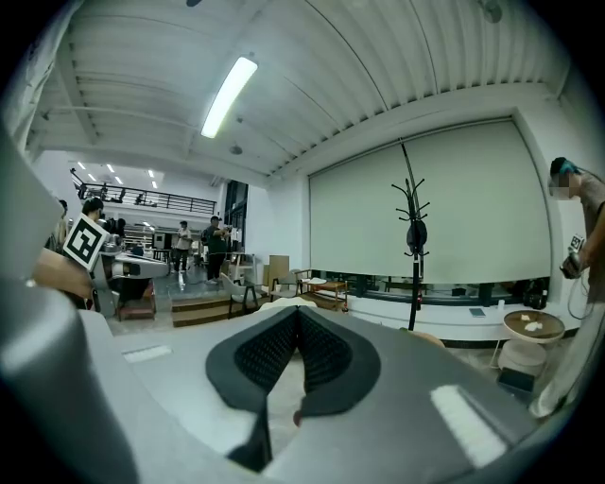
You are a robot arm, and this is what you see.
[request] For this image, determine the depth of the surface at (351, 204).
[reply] around 2.05 meters
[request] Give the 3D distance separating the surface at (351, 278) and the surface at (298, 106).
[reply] around 2.66 meters
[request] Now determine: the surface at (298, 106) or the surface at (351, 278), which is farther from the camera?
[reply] the surface at (351, 278)
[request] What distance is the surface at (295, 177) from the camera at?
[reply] around 2.70 meters
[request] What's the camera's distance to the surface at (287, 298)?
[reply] around 1.92 meters
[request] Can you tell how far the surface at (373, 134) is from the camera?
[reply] around 1.58 meters
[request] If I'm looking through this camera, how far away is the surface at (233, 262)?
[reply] around 3.50 meters
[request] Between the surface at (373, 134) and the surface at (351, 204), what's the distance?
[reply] around 1.04 meters
